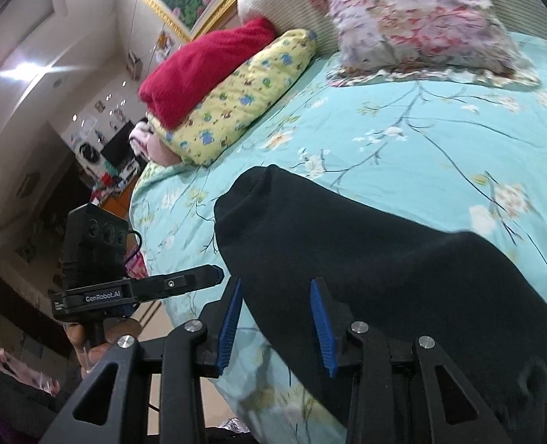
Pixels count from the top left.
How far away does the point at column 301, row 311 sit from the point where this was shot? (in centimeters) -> Approximately 17.2 cm.
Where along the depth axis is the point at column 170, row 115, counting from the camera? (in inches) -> Around 18.6 in.
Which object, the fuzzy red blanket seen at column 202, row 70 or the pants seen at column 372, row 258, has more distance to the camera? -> I think the fuzzy red blanket.
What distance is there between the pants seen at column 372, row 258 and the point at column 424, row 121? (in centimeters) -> Straight line: 20.6 cm.
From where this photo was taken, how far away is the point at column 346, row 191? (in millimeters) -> 246 mm or so.
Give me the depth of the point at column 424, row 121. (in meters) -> I'd estimate 0.227 m.
